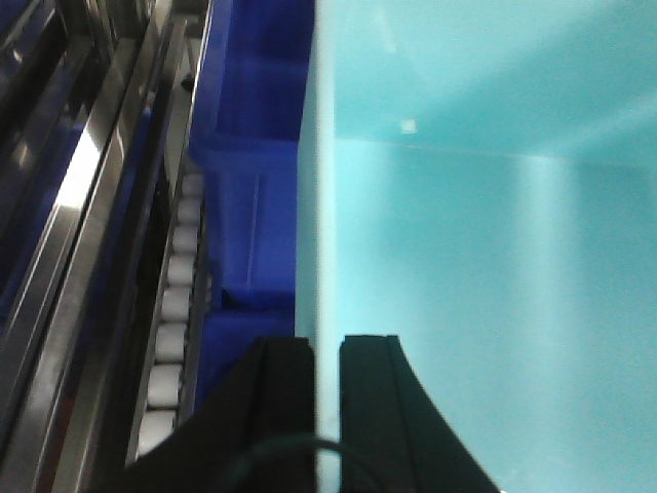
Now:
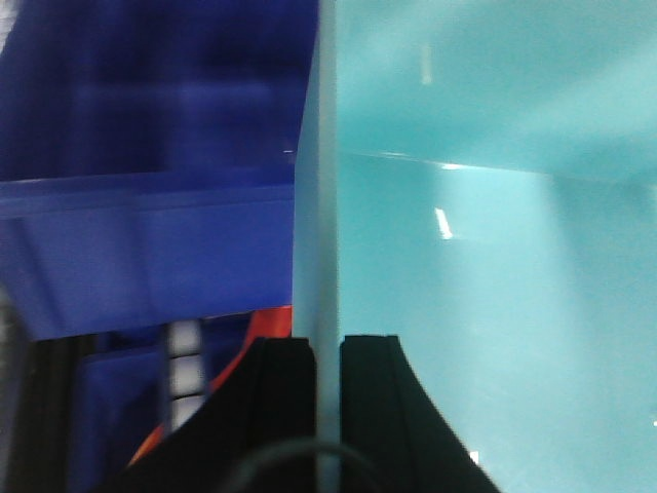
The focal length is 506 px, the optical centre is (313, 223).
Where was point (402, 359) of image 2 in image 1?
on the gripper
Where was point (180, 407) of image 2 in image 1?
hidden
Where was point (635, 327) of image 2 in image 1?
out of view
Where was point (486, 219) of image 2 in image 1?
out of view
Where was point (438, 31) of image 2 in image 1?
out of view
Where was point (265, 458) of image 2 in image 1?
on the gripper
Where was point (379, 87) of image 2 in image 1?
[604, 89]
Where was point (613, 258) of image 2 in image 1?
out of view
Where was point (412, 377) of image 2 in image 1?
on the gripper
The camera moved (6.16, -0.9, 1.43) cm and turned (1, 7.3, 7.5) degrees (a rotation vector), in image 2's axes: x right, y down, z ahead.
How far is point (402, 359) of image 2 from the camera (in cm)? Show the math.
In image 1: it moves with the camera, so can't triangulate
Depth ≈ 9.5 cm
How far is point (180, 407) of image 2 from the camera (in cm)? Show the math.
In image 1: hidden, so can't triangulate
Depth ≈ 46.2 cm
